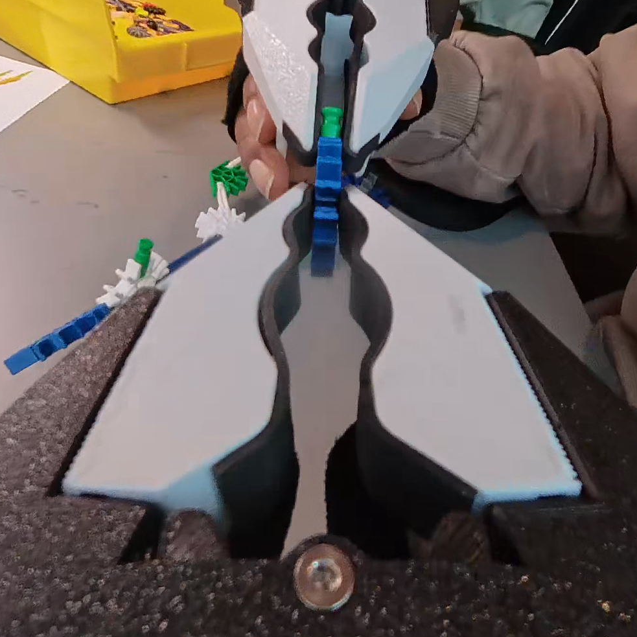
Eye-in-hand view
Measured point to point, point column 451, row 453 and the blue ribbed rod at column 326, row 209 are 3.1in apart.
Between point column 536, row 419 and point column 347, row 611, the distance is 1.4in.
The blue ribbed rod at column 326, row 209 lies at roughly 5.2in from the camera.
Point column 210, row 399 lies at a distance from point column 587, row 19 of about 49.0in.
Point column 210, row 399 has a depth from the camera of 3.1in.
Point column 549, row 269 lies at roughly 14.0in from the camera.
